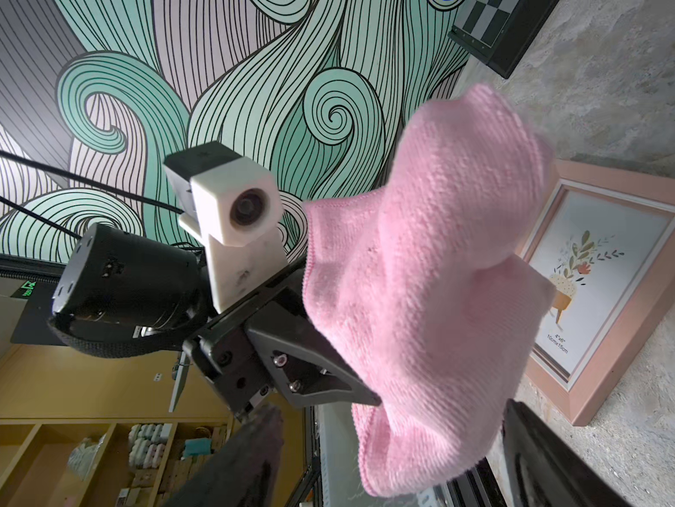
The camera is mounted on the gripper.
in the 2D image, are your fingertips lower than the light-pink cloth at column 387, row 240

Yes.

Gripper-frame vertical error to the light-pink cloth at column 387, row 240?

5.0cm up.

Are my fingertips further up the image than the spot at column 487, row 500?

Yes.

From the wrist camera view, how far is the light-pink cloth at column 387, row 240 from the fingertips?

5.5cm.

